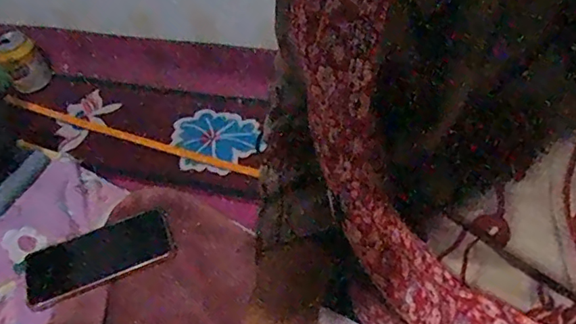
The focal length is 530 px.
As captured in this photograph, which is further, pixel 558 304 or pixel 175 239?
pixel 175 239

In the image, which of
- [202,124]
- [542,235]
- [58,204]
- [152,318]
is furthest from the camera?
[202,124]

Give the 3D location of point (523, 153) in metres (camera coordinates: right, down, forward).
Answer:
(0.111, -0.004, 0.249)

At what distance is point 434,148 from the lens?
26.6 centimetres

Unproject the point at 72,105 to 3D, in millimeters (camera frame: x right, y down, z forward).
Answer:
(-365, -96, 892)

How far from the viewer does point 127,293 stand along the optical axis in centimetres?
58.8

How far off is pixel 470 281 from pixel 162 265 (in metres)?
0.405

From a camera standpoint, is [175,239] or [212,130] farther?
[212,130]

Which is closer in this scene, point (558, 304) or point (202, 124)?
point (558, 304)

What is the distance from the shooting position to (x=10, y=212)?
2.141 ft

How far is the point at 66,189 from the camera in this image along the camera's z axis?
692 mm

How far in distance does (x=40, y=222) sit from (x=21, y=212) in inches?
1.20

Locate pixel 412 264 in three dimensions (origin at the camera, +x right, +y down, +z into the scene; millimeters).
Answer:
(74, 61, 312)

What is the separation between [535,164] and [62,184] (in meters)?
0.612

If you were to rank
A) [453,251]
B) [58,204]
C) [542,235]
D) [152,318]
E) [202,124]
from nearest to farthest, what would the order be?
[542,235], [453,251], [152,318], [58,204], [202,124]

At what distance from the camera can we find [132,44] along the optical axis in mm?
922

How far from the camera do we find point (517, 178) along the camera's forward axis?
25.2 centimetres

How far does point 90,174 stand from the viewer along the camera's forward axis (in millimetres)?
718

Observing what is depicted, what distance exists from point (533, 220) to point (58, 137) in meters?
0.783

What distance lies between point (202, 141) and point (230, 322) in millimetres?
308

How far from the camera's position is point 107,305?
579 millimetres

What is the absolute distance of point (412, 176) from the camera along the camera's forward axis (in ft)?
0.892
